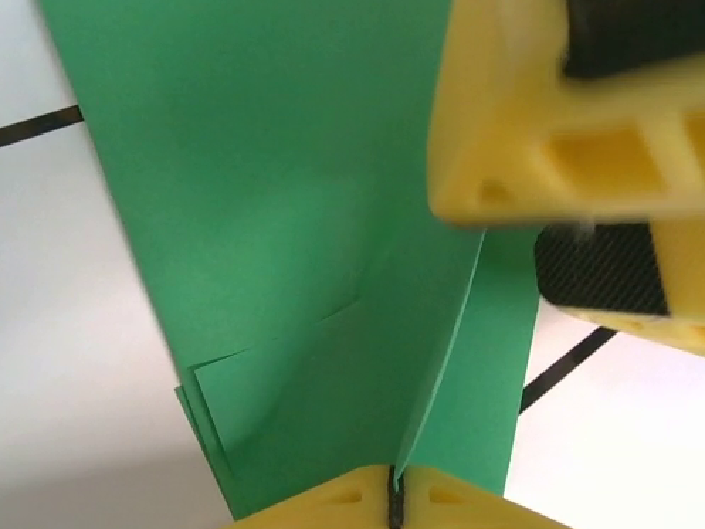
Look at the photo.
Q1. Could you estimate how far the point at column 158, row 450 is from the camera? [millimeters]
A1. 99 millimeters

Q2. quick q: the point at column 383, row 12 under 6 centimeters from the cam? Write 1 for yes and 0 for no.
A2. 0

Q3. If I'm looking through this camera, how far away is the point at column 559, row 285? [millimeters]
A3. 96 millimeters

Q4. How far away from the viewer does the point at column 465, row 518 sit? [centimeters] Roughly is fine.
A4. 7 centimeters

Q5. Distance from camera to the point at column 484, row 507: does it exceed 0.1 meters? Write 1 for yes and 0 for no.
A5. 0

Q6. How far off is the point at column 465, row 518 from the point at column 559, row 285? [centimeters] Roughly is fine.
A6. 4 centimeters

